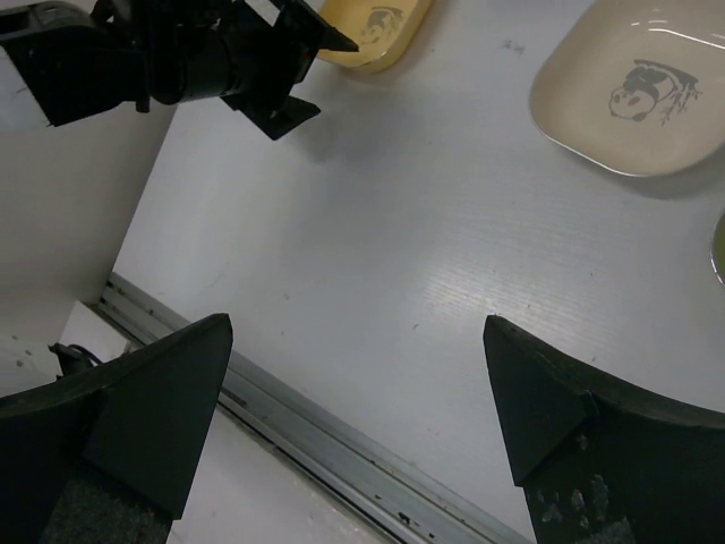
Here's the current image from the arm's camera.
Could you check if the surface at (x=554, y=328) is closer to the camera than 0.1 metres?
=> no
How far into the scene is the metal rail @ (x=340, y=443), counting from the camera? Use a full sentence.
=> From the lens, the metal rail @ (x=340, y=443) is about 0.415 metres away.
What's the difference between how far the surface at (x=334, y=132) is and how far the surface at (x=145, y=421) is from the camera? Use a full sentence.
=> The distance from the camera to the surface at (x=334, y=132) exceeds that to the surface at (x=145, y=421) by 0.418 metres.
